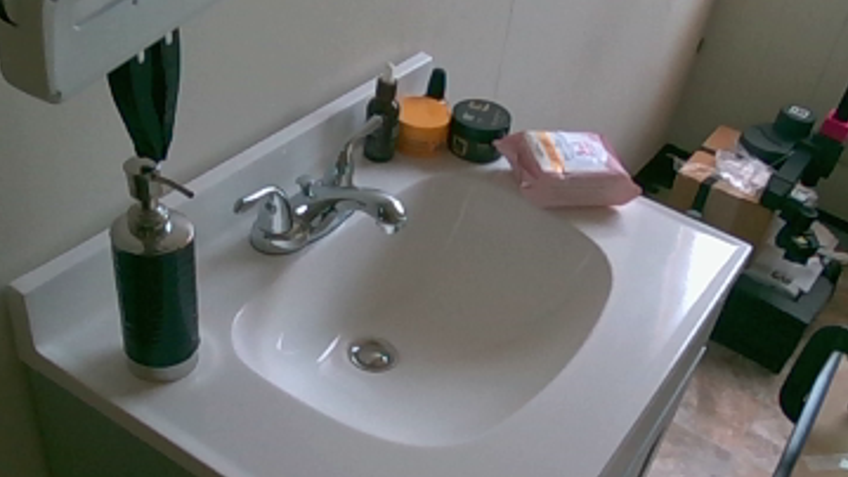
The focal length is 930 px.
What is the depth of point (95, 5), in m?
0.537
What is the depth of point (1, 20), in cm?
51.0
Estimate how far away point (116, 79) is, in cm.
61.2
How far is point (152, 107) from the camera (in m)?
0.632
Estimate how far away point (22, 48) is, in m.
0.513
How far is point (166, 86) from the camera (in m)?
0.636
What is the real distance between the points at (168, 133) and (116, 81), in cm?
5.8
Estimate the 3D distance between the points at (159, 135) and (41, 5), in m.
0.160
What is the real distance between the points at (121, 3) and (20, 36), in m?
0.068
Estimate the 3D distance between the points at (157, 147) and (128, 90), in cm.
5.1
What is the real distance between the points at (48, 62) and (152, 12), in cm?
8.7
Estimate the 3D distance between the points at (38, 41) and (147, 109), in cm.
12.3
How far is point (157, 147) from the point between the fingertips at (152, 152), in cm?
1.8
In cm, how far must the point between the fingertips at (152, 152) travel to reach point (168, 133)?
2.2
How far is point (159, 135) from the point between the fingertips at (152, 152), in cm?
2.4
